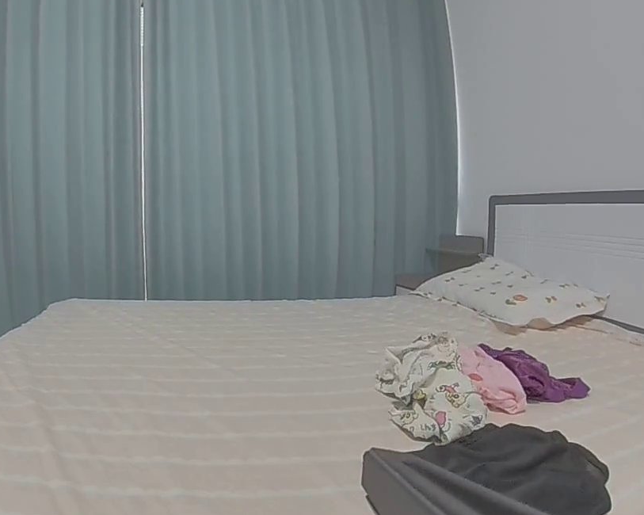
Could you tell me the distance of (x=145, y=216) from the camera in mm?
1851

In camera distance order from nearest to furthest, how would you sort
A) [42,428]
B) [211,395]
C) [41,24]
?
1. [42,428]
2. [211,395]
3. [41,24]

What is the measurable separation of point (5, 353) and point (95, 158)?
4.040 feet

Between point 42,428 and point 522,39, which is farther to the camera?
point 522,39

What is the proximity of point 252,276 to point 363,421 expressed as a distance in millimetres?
1399

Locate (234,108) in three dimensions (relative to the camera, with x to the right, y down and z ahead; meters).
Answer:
(-0.397, -0.733, 1.937)

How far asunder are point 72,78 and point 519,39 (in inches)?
83.31

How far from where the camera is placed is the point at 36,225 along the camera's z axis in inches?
66.35

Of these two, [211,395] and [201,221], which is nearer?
[211,395]

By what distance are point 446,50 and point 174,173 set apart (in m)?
1.670

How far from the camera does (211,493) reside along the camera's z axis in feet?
1.567

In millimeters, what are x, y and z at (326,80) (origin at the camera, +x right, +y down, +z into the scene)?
(60, -896, 2065)

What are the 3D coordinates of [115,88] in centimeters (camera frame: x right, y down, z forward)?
(-95.8, -84.9, 174.0)

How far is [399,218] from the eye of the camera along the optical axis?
228.6cm

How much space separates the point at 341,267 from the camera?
2196 millimetres

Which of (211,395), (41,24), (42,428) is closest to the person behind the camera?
(42,428)

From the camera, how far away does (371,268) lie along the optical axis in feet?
7.398

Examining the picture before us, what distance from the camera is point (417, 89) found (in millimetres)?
2239

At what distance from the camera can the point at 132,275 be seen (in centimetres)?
185.8

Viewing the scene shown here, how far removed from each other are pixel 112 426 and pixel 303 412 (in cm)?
34.5

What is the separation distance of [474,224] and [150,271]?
1683mm

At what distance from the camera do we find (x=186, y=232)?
6.307ft

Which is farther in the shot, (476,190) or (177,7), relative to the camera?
(476,190)
